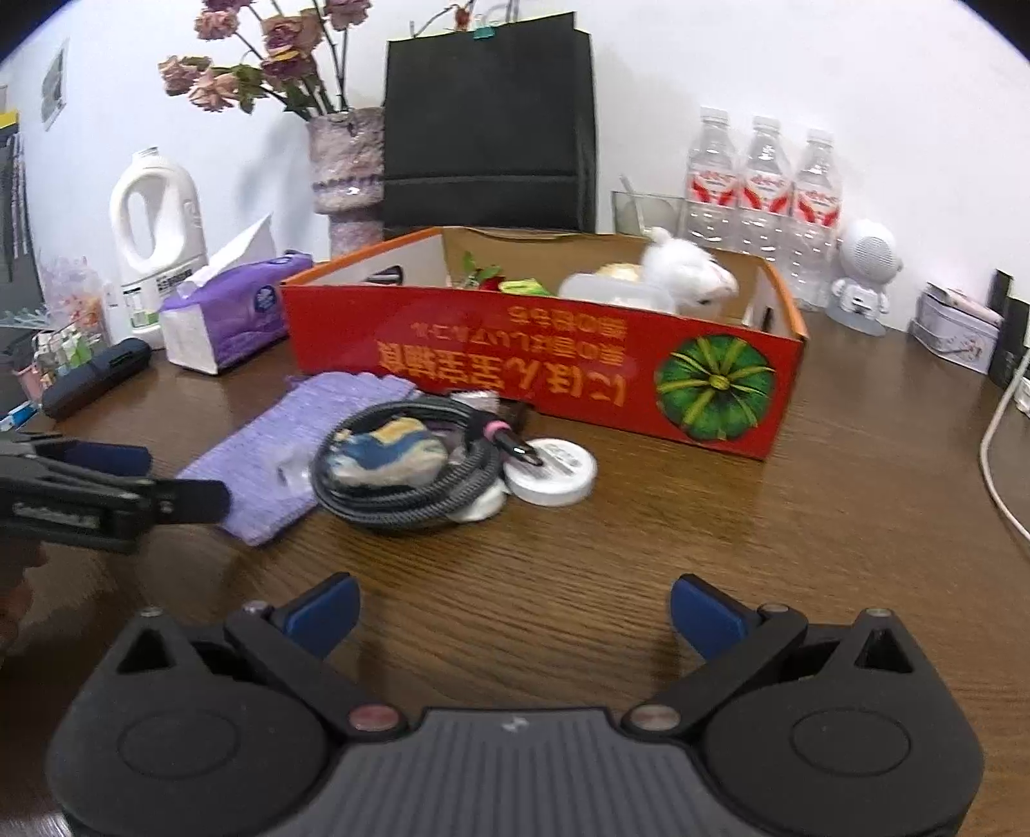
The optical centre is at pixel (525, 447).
> Give three numbers, x, y, z, in cm: the position of the white jug relative to the camera, with axes x right, y down, z forward.
(-40.0, -31.5, 36.5)
> pos of the white round puck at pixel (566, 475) relative to cam, x right, y down, z forward, in cm
(2.2, 0.5, 21.1)
